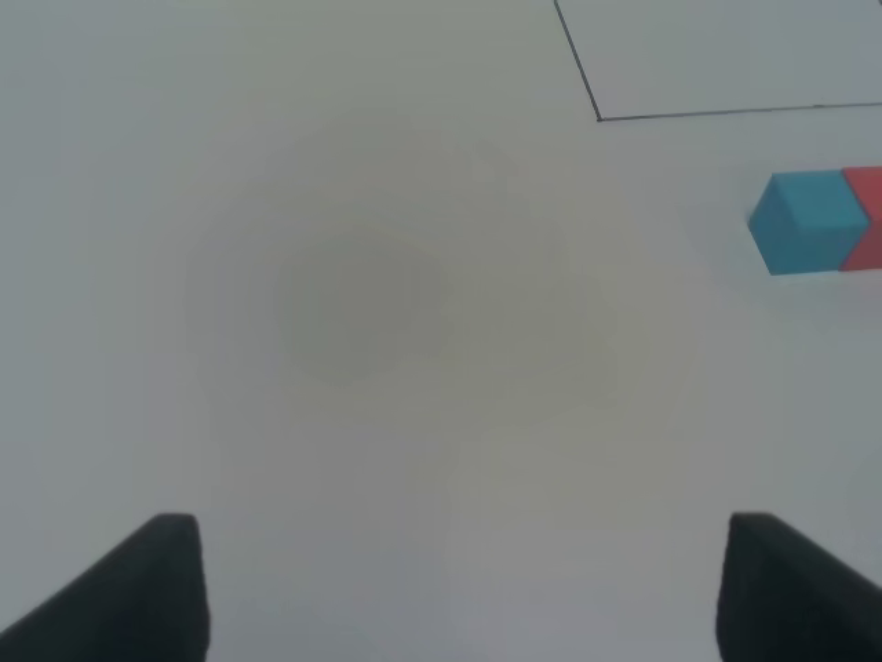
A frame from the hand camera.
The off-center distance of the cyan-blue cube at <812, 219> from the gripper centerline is 18.7 cm right.
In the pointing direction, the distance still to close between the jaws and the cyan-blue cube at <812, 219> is 32.3 cm.
